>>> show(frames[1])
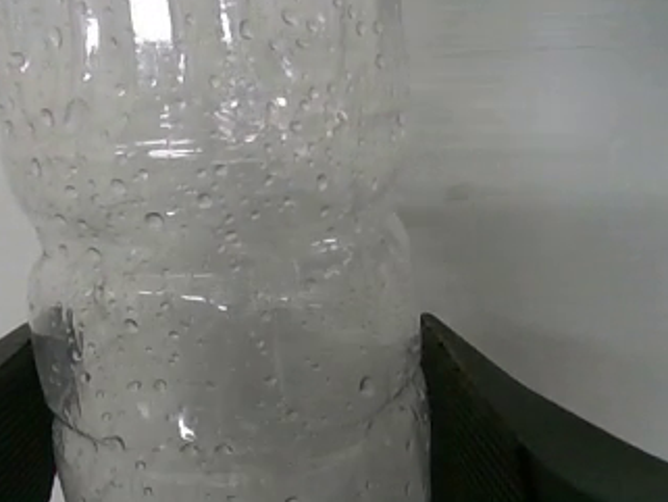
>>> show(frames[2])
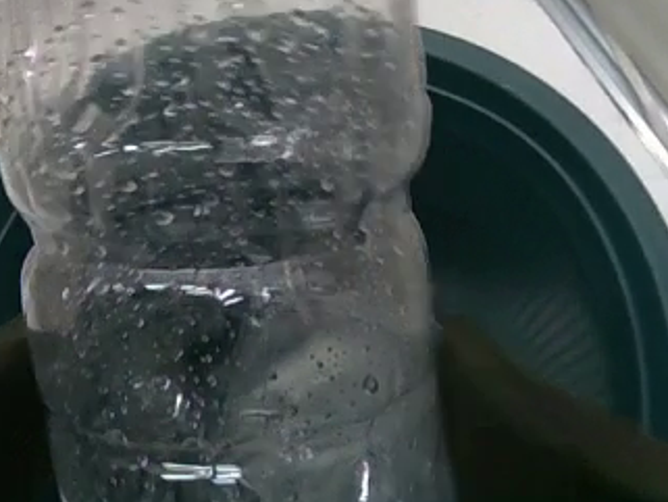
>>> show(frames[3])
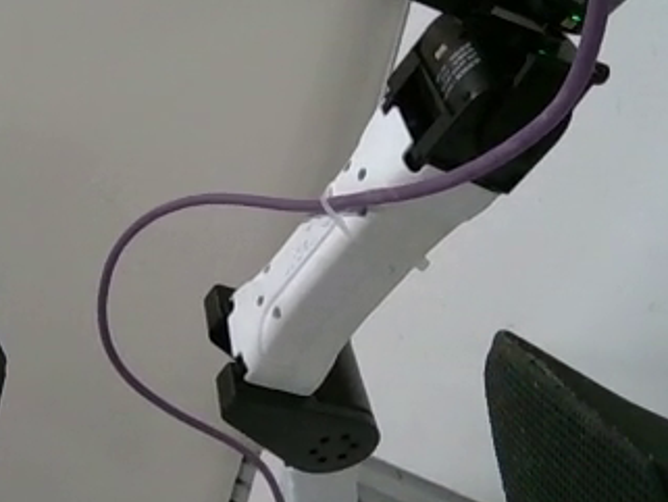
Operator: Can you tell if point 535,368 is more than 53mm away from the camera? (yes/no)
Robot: yes
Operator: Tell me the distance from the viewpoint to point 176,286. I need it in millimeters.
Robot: 1028mm
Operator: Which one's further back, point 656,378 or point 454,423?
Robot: point 454,423
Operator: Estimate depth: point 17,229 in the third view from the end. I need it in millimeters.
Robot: 206mm
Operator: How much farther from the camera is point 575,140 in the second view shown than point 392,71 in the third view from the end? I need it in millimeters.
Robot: 58mm
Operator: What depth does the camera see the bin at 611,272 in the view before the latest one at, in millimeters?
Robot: 236mm
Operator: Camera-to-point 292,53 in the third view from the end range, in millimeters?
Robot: 127mm
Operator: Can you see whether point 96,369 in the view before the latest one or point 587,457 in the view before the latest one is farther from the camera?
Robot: point 96,369 in the view before the latest one
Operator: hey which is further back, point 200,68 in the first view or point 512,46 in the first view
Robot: point 512,46 in the first view
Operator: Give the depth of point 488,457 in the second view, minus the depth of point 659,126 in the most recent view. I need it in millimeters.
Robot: -616mm
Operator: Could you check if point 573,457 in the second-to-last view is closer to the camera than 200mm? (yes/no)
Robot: yes
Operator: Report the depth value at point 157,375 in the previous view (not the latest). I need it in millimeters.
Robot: 123mm
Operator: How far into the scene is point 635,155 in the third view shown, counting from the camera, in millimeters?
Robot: 743mm
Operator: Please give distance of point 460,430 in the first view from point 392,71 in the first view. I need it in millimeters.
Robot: 90mm
